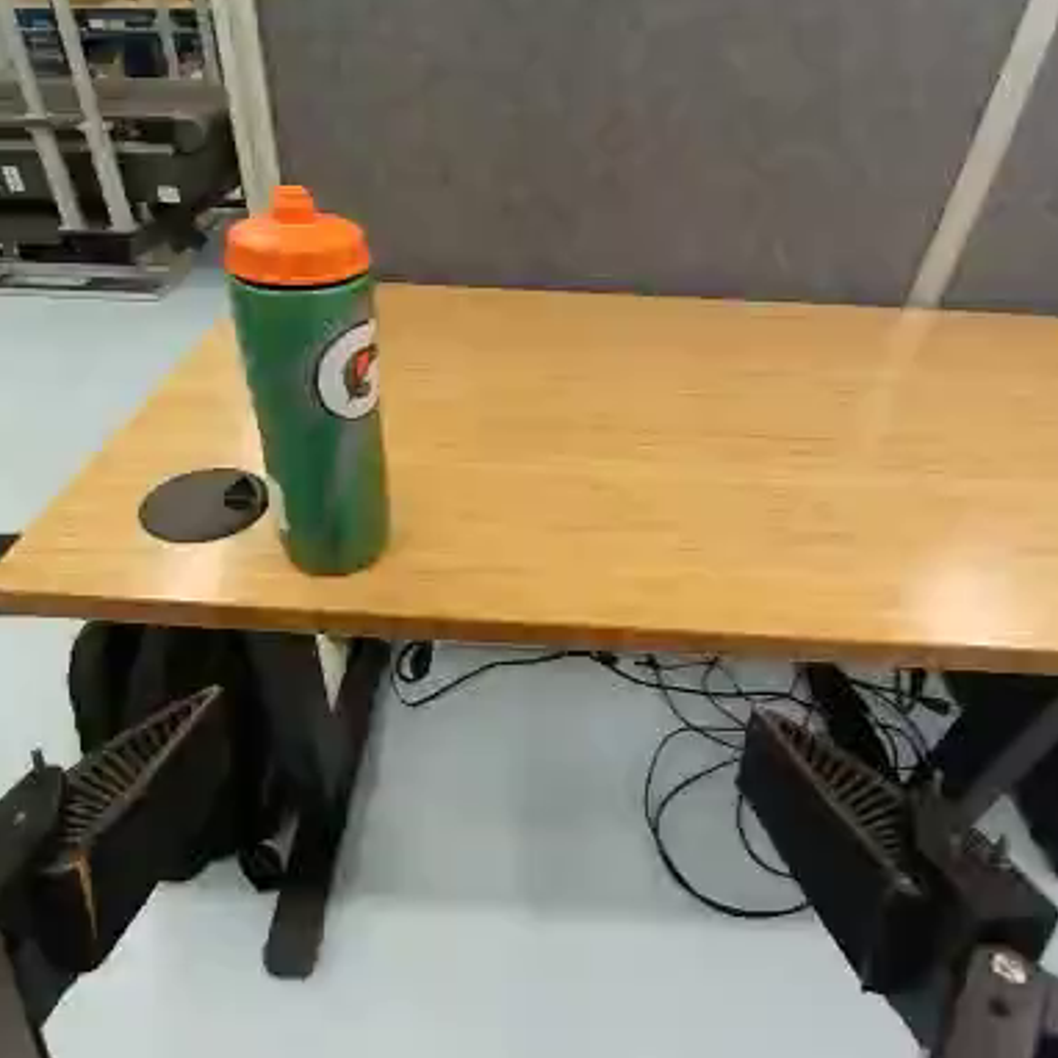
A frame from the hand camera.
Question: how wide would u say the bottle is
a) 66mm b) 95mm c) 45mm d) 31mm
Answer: a

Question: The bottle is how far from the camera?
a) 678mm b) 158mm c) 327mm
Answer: c

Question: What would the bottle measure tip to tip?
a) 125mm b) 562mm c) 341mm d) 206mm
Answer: d

